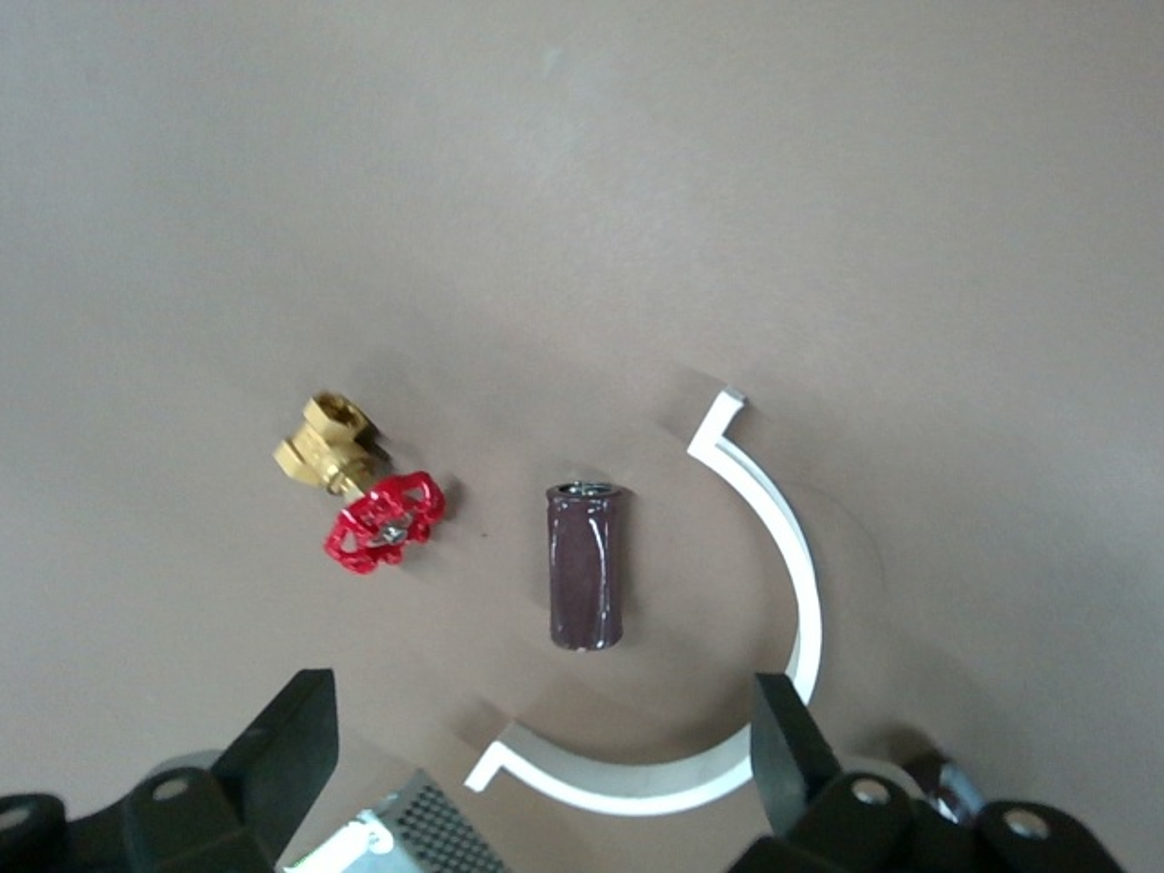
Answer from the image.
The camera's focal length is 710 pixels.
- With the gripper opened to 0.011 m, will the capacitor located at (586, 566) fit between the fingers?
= no
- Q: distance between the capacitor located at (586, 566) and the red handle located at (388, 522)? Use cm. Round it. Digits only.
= 8
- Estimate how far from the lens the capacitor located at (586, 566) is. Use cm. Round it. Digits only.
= 27
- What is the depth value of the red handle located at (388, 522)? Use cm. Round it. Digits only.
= 28
